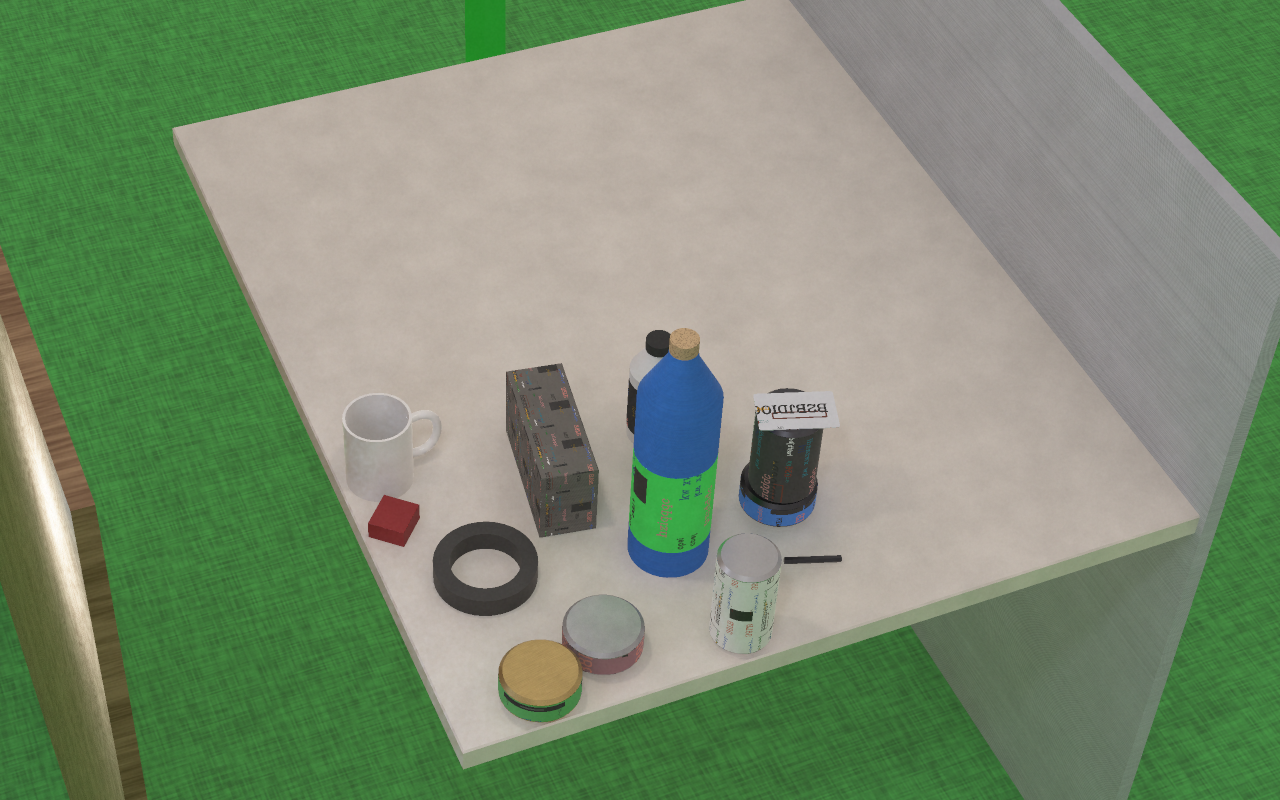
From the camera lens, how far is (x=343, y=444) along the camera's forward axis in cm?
261.2

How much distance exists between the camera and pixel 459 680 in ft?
7.827

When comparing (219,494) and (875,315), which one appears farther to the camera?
(219,494)

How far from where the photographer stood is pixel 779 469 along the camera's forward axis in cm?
249.0

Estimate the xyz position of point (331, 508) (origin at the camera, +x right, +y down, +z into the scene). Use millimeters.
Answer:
(-466, 164, 3531)

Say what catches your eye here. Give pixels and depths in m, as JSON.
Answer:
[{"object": "bottle", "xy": [674, 461], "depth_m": 2.368}, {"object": "block", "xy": [393, 520], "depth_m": 2.505}]

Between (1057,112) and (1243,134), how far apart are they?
1.749 metres

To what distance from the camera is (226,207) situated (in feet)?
9.473

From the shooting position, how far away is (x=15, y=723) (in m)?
3.224

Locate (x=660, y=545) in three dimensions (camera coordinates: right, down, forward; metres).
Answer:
(0.022, 0.153, 2.461)

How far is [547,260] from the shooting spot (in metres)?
2.845

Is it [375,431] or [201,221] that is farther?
[201,221]

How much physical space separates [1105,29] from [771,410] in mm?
2272

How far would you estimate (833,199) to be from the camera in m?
2.951

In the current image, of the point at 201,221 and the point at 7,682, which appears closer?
the point at 7,682

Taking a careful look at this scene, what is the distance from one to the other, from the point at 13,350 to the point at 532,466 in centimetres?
67.3

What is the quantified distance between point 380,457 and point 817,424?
46.8 cm

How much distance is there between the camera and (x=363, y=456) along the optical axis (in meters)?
2.506
